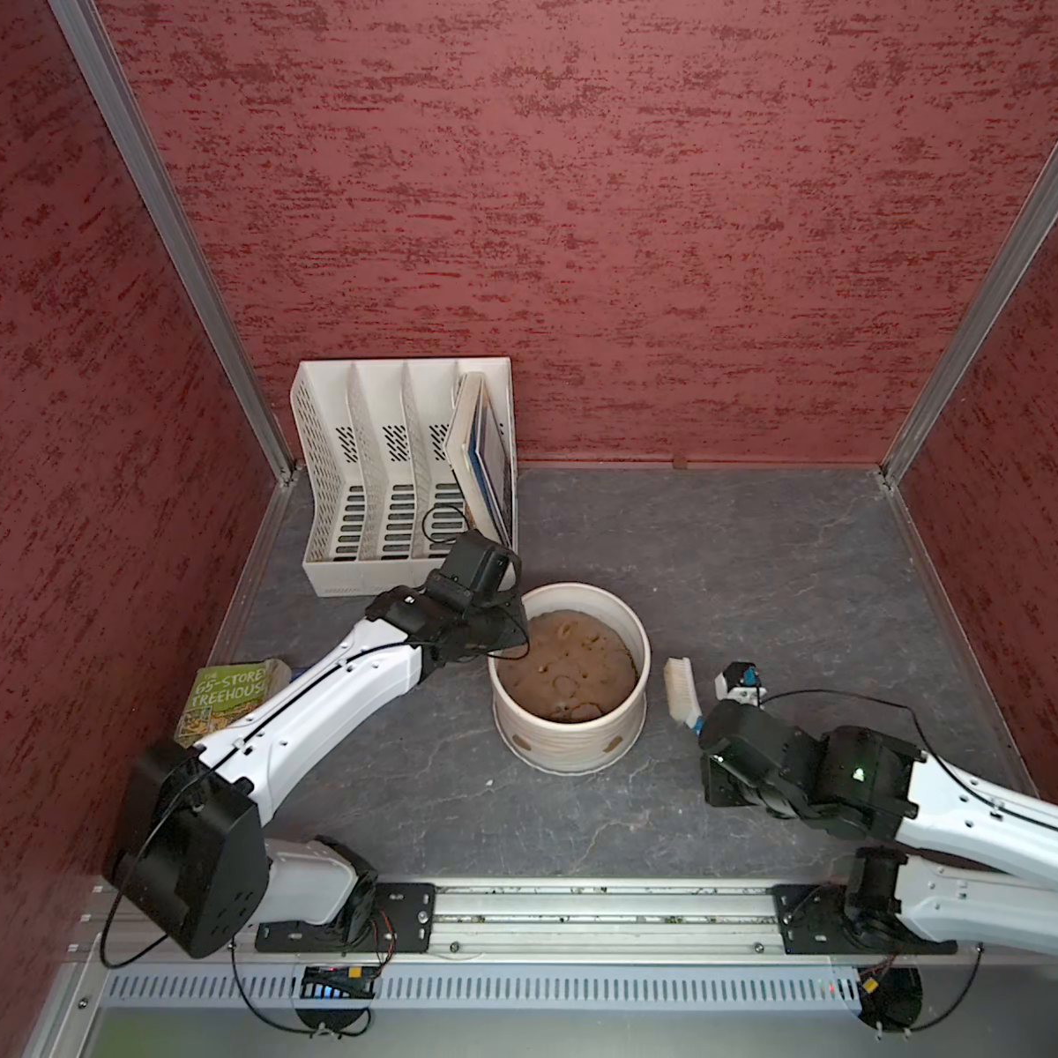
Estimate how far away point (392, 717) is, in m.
0.919
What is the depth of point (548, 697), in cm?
81.9
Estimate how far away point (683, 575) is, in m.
1.084
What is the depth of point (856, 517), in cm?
116.9
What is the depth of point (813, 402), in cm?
116.5
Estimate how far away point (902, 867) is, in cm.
65.1
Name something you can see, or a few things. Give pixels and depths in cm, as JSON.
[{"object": "aluminium base rail", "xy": [476, 923], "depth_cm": 76.6}]
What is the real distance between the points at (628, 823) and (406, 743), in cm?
32.0
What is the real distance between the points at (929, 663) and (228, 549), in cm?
114.8
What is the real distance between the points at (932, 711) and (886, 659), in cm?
9.4
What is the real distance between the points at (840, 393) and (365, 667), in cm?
97.0
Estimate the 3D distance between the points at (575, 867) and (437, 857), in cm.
17.3
